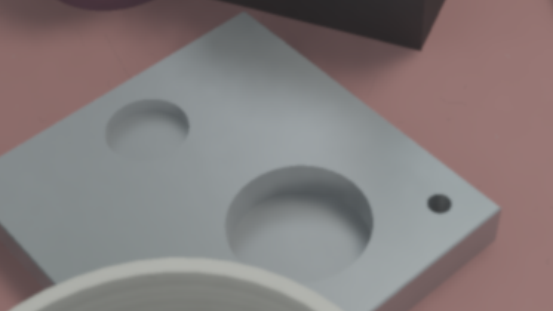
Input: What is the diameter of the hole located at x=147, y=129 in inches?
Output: 1 inch.
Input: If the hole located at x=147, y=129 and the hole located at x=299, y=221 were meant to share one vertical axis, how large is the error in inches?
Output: 2 inches.
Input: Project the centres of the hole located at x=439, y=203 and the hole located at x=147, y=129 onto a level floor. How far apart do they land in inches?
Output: 3 inches.
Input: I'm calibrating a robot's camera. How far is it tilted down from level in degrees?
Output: 49 degrees.
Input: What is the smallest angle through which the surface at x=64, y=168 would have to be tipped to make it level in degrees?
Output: 0 degrees.
